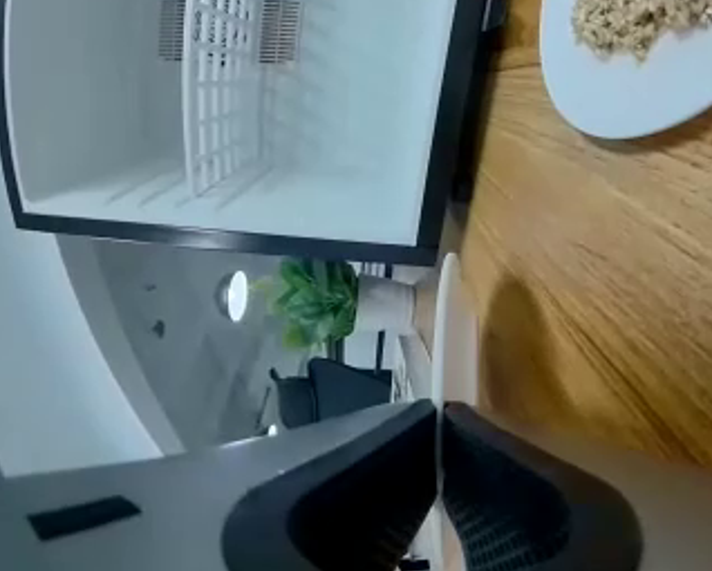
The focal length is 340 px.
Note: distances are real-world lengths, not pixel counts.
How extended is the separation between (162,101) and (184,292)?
12.944 feet

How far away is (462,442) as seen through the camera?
0.306ft

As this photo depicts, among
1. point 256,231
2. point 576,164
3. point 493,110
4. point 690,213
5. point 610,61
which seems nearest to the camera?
point 690,213

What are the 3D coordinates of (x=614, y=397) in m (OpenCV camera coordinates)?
(0.093, 0.045, 0.100)

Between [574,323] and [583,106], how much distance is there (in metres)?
0.095

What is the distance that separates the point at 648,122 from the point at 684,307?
0.059m

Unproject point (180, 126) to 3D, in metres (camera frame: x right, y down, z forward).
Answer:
(-0.260, -0.216, 0.448)

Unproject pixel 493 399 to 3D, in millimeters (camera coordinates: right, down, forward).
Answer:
(93, 83, 220)

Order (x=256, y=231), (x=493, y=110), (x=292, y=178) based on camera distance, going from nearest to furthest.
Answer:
(x=493, y=110), (x=256, y=231), (x=292, y=178)

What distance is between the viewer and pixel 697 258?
0.065m

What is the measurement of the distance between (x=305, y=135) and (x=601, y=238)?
417mm

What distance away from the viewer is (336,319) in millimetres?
572

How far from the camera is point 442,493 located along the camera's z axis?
10.6 cm

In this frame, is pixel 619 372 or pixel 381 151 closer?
pixel 619 372

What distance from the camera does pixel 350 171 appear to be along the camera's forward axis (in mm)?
454

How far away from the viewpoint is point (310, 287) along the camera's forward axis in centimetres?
59.9

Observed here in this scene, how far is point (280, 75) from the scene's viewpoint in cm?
40.5

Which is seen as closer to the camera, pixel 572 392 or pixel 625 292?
pixel 625 292

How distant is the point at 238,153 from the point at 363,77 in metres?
0.187

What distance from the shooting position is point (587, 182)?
0.389 feet

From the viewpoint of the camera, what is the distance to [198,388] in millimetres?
4349

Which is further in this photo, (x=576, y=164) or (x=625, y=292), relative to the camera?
(x=576, y=164)

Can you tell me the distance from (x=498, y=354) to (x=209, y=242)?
257 mm
